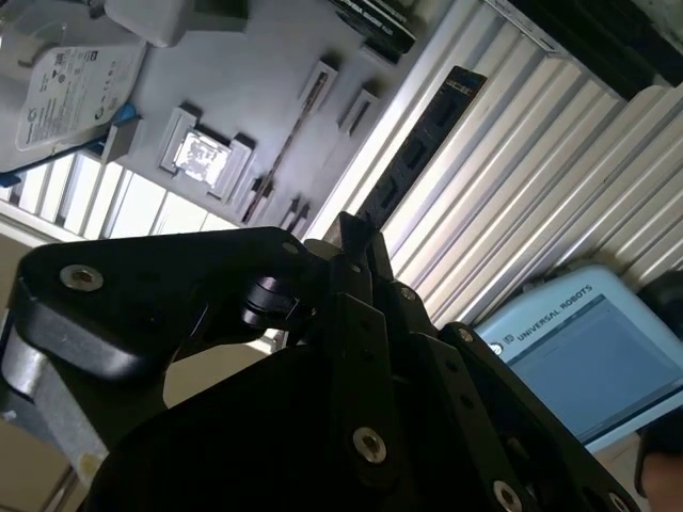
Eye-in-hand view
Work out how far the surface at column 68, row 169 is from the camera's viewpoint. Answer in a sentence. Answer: I'd say 35.8 cm.
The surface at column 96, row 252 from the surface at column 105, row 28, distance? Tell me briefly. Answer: About 22.8 cm.
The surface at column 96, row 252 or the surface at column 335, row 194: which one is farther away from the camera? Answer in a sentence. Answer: The surface at column 335, row 194 is further.
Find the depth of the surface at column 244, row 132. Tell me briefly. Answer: 33.5 cm or so.
